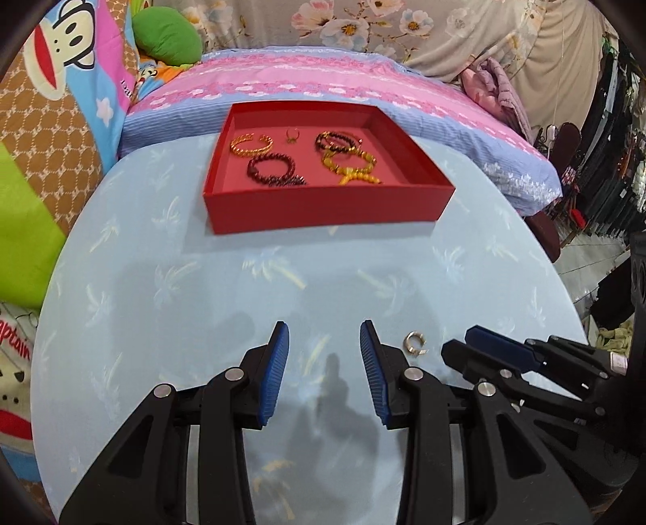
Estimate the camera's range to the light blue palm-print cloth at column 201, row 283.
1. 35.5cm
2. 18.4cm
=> 2.
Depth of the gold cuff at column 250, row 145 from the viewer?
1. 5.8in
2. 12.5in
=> 2.
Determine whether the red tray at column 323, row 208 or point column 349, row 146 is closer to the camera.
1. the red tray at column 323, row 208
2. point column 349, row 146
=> 1.
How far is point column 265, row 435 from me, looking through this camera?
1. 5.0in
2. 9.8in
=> 1.
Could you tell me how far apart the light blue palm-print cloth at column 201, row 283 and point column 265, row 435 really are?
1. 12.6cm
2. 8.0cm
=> 1.
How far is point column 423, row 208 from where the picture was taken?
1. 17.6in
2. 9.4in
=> 2.
